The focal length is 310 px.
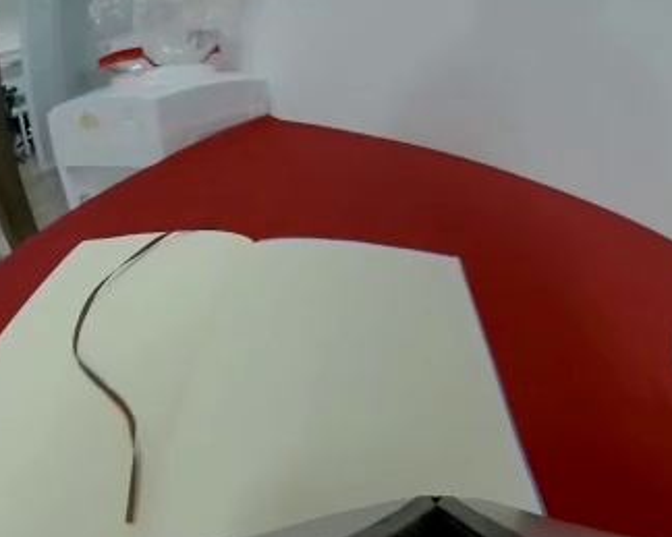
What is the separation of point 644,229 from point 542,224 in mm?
337

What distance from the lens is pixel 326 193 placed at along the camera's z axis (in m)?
0.336

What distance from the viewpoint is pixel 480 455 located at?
0.111 metres

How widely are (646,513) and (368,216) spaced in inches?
11.96

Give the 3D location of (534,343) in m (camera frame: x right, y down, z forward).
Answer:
(0.128, 0.045, 0.172)

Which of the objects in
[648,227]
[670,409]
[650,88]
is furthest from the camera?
[648,227]

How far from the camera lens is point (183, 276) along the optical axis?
198mm

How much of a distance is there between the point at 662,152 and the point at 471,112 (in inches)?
14.32

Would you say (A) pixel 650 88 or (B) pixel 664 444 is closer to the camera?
(B) pixel 664 444

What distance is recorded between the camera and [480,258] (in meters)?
0.256

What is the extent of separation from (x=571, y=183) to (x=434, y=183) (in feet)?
1.034

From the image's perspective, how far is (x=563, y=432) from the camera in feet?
0.383

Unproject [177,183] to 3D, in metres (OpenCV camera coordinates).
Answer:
(-0.172, -0.095, 0.349)

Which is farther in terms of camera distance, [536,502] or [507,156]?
[507,156]

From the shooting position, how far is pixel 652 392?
0.132m

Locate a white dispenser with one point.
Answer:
[152,129]

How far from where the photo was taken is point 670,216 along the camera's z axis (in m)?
0.407

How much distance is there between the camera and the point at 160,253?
0.215 meters
